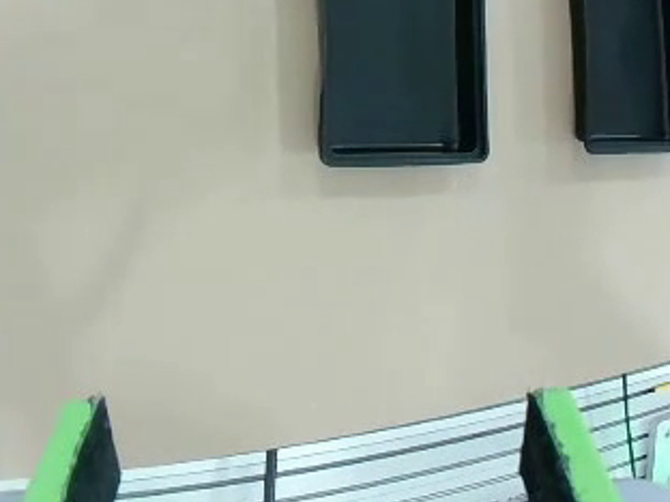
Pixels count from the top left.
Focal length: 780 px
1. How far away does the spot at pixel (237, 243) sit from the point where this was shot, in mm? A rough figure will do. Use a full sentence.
The estimated depth of the spot at pixel (237, 243) from the camera is 555 millimeters.
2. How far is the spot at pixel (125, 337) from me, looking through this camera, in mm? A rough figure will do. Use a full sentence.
In camera coordinates, the spot at pixel (125, 337) has a depth of 532 millimeters.
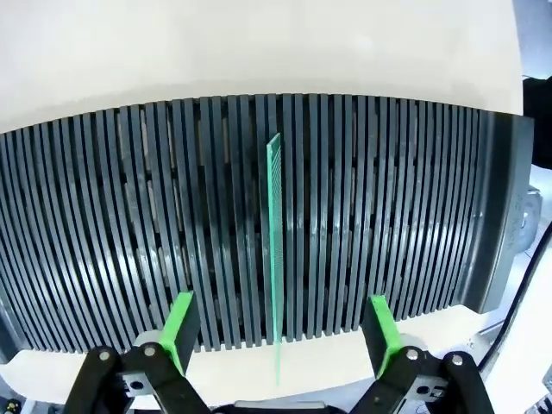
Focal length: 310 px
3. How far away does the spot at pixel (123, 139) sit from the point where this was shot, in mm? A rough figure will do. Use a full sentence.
The estimated depth of the spot at pixel (123, 139) from the camera is 160 millimeters.
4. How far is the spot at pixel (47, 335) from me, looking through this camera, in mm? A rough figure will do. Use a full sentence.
In camera coordinates, the spot at pixel (47, 335) has a depth of 188 millimeters.
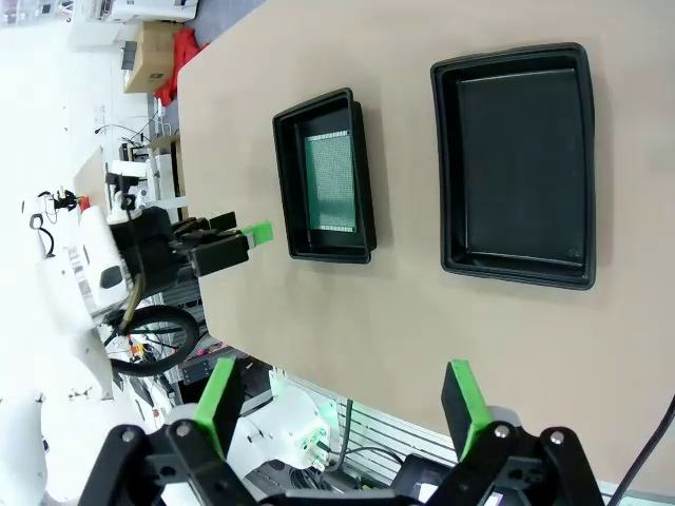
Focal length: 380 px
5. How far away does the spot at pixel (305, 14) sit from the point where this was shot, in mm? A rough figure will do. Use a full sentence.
The estimated depth of the spot at pixel (305, 14) from the camera is 421 millimeters.
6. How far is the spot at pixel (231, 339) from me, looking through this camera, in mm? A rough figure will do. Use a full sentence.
In camera coordinates, the spot at pixel (231, 339) has a depth of 734 millimeters.
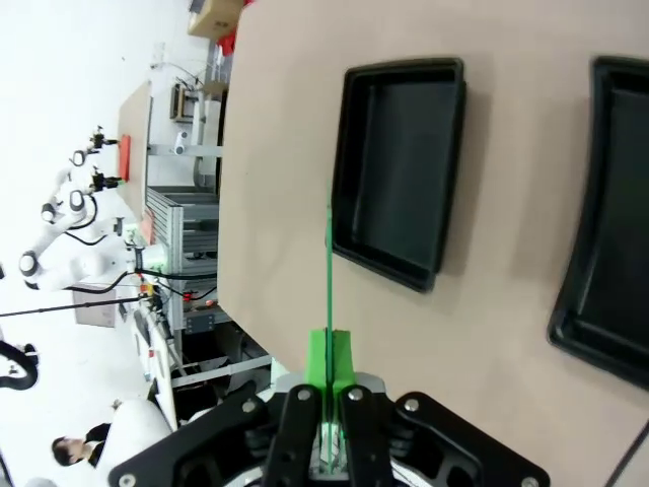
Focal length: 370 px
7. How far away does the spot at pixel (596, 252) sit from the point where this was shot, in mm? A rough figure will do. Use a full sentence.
The estimated depth of the spot at pixel (596, 252) from the camera is 196 millimeters.
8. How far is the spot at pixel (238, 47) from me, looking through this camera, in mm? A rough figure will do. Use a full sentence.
In camera coordinates, the spot at pixel (238, 47) has a depth of 586 millimeters.
